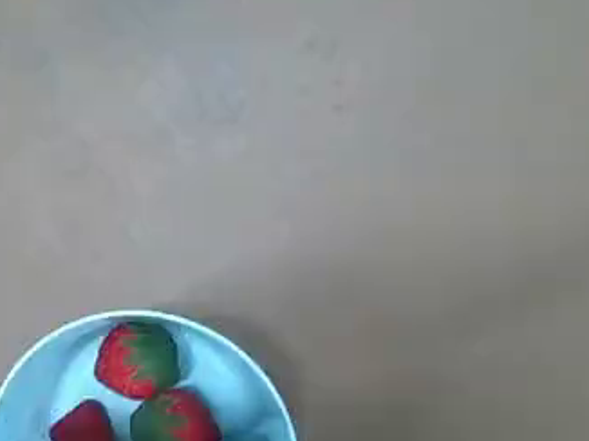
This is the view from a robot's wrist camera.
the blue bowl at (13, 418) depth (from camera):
25.6 centimeters
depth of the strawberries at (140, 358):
25.9 centimeters
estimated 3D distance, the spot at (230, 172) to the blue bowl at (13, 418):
13.4 centimeters
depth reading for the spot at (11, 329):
29.2 centimeters
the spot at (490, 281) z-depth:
30.6 centimeters
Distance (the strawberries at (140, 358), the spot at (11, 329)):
7.4 centimeters
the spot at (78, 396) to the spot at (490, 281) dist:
18.1 centimeters
